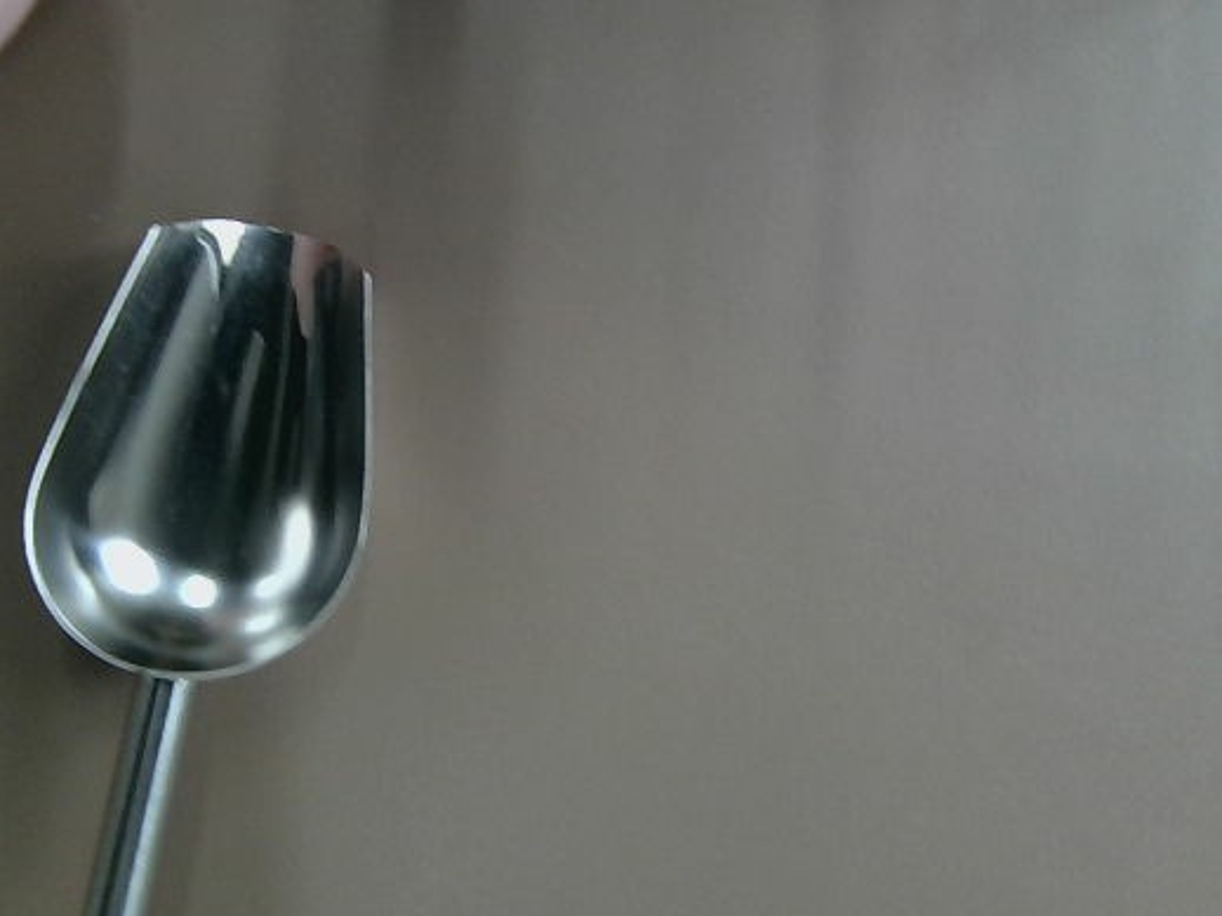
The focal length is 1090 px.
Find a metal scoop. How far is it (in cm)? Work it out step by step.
Position in the image: (196, 495)
Opposite edges: (28, 544), (274, 656)
Span in pixels = sqrt((274 - 28)**2 + (656 - 544)**2) = 270 px
Real span ~ 8.2 cm
Depth = focal length * real span / span in pixels = 1090 * 8.2 / 270 = 33.1 cm
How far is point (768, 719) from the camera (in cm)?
38.7
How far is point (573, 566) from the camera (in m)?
0.380
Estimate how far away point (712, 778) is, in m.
0.385
